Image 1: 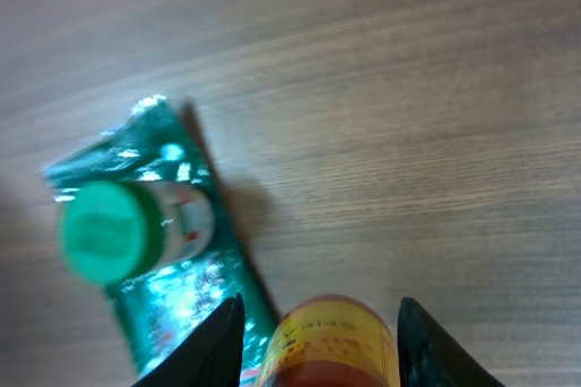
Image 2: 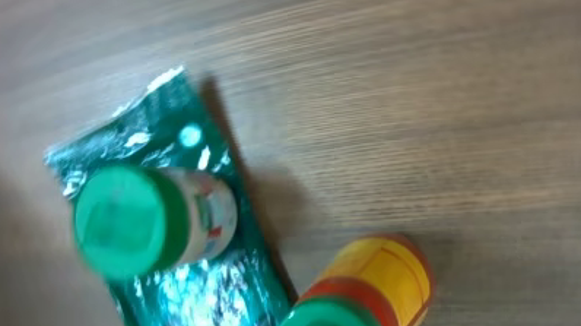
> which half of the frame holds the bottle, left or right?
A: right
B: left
B
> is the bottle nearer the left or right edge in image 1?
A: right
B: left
B
